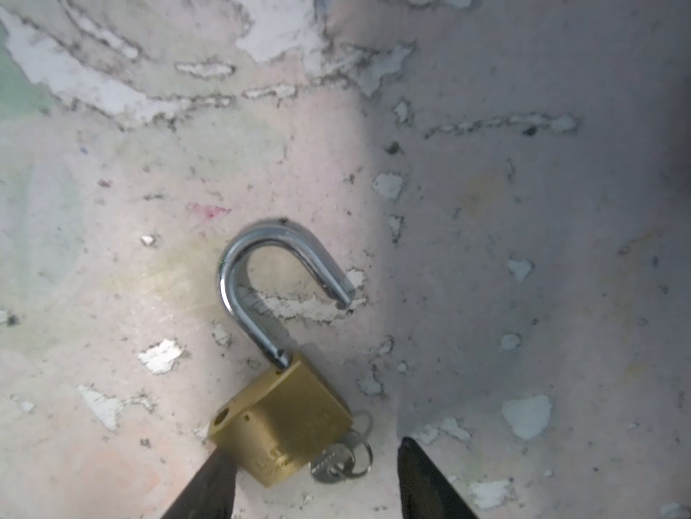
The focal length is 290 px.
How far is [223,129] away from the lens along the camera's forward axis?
70 millimetres

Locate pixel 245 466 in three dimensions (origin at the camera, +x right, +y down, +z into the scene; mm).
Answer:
(-30, 58, 80)

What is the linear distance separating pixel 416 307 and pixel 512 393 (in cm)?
5.0

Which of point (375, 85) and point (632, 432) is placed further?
point (632, 432)

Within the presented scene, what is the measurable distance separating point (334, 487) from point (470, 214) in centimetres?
9.8

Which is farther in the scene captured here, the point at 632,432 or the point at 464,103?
the point at 632,432

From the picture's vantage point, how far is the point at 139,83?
2.53 inches

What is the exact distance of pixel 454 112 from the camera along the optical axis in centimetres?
8.1

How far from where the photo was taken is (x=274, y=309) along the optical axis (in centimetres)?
8.2

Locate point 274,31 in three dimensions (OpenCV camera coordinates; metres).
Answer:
(-0.017, -0.048, 0.068)

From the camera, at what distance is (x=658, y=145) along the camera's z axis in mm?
95

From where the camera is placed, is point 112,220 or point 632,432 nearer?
point 112,220

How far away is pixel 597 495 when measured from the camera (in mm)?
128

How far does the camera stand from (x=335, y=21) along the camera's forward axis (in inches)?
2.79

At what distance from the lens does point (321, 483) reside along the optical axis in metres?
0.099

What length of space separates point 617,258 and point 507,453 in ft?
0.241

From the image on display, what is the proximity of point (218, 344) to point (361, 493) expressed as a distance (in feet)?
0.250
